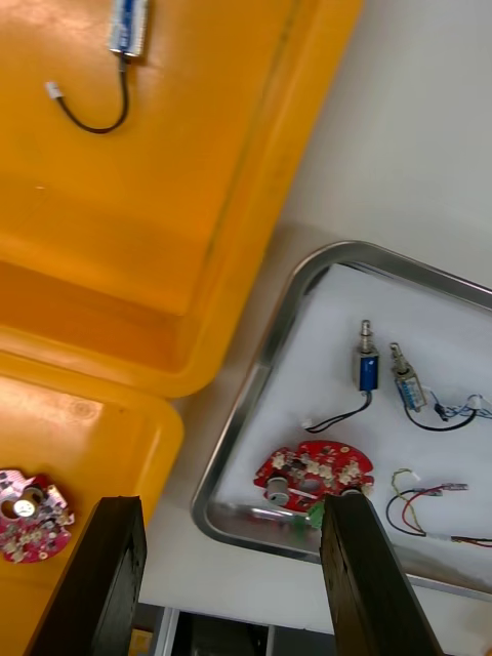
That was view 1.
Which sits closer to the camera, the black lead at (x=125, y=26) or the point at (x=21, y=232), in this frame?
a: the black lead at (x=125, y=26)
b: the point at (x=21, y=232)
a
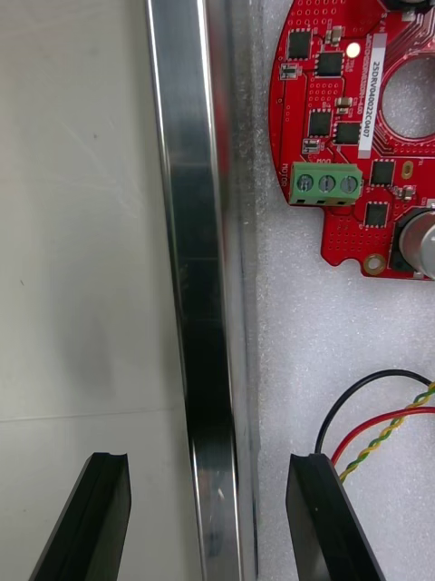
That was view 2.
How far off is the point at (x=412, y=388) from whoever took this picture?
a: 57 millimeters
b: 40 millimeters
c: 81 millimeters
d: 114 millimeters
d
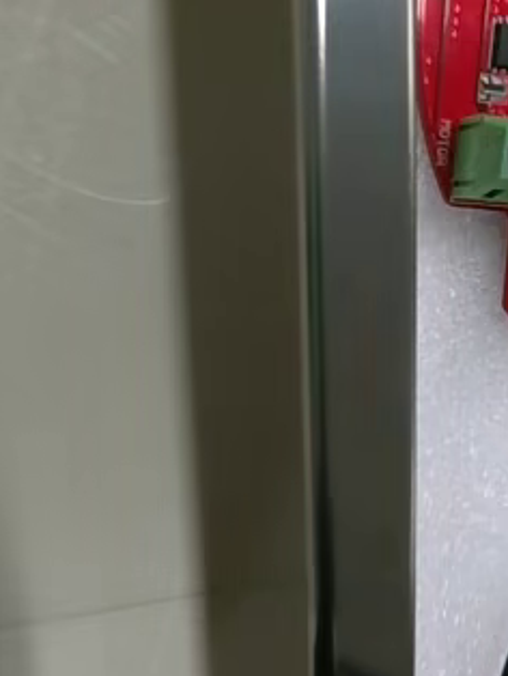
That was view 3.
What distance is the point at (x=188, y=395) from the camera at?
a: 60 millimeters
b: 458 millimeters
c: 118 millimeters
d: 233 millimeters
c
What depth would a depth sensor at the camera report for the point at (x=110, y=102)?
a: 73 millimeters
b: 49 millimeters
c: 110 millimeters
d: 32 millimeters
c
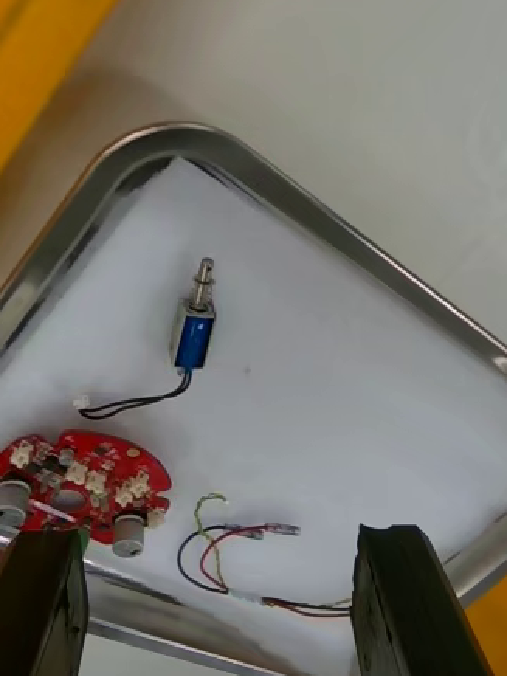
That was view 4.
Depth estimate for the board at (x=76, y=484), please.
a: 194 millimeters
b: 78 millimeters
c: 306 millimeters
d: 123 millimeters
c
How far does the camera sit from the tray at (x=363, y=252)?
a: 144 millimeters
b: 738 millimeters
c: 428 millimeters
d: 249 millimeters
d
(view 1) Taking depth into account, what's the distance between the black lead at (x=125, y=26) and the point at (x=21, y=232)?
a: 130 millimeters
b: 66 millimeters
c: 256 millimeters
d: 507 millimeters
a
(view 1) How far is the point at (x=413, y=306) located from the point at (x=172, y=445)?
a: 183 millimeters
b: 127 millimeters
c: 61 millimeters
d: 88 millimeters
a
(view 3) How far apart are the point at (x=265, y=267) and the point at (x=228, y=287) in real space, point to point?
6 millimeters
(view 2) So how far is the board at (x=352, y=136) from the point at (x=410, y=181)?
19 millimeters
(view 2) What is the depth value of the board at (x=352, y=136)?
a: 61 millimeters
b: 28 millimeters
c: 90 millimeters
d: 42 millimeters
c
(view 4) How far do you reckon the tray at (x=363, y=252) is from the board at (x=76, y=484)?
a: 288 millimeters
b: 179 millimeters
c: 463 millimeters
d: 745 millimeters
b
